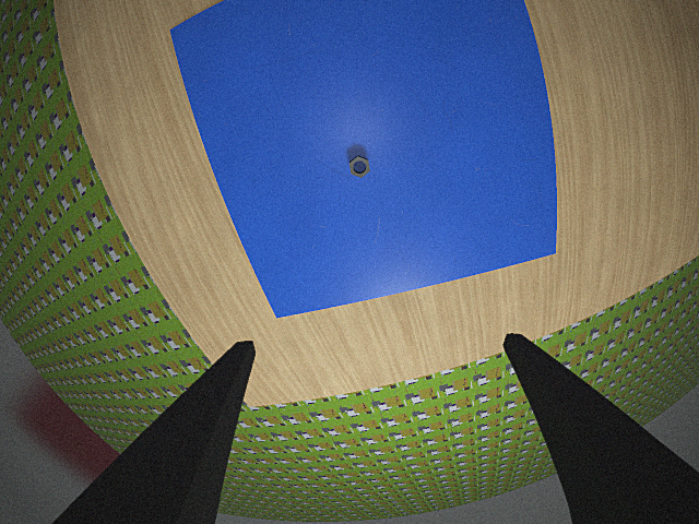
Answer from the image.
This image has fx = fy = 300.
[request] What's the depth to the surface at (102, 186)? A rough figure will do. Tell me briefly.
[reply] I'd estimate 1107 mm.
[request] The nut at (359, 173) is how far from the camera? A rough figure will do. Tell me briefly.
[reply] The depth is 290 mm.
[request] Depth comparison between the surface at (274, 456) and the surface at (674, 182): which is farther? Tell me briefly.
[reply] The surface at (274, 456) is the more distant one.
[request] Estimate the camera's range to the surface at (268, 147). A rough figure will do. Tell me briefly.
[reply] Its depth is about 286 mm.
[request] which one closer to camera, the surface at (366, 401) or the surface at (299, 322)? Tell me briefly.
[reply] Looks like the surface at (299, 322).
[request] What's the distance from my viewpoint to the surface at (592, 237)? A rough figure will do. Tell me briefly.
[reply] Depth: 318 mm.
